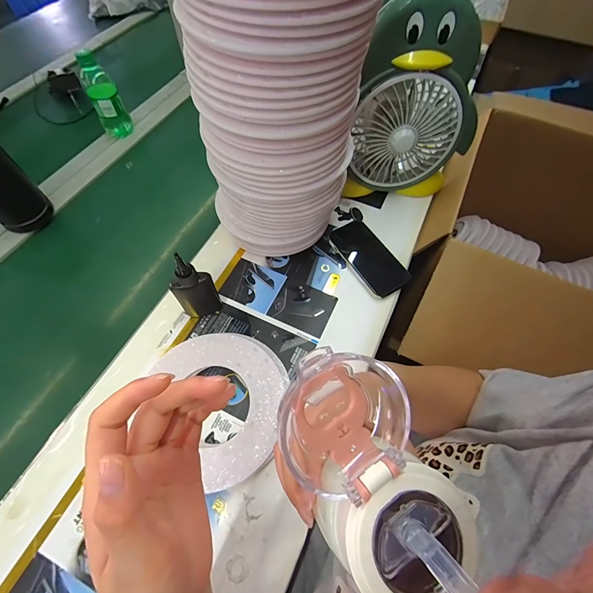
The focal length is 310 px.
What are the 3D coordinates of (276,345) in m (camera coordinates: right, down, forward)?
(-0.030, 0.074, 0.468)

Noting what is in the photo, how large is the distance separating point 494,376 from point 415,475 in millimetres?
285

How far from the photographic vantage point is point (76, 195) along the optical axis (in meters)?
0.610

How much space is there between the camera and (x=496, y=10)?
3.290ft

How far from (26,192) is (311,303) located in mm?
525

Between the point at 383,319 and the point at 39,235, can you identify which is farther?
the point at 39,235

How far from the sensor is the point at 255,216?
0.461m

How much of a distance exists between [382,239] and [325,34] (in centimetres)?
33.6

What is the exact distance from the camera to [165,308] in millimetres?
503

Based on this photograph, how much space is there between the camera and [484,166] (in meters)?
0.920

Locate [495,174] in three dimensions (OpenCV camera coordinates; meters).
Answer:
(0.588, -0.362, 0.925)

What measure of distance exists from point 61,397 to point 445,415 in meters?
0.626

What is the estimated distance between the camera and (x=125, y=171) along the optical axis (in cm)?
66.3

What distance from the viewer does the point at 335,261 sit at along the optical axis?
21.48 inches

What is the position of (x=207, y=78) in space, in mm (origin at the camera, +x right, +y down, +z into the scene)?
(-89, -218, 313)

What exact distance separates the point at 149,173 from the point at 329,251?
1.438 feet

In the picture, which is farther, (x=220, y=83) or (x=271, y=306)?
(x=271, y=306)

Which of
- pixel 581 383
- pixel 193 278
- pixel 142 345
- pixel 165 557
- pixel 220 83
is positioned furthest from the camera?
pixel 142 345

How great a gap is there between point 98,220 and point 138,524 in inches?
24.89

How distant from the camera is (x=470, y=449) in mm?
287

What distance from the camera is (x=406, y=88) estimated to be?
461 millimetres

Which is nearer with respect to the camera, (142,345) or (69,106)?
(142,345)

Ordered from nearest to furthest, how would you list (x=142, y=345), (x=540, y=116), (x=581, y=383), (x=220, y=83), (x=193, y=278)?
(x=581, y=383) → (x=220, y=83) → (x=193, y=278) → (x=142, y=345) → (x=540, y=116)
